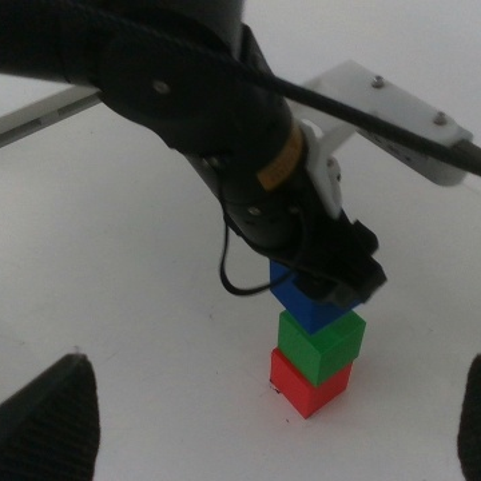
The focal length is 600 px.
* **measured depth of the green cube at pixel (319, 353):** 0.456 meters
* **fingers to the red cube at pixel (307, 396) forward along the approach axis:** 0.329 meters
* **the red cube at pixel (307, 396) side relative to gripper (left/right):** right
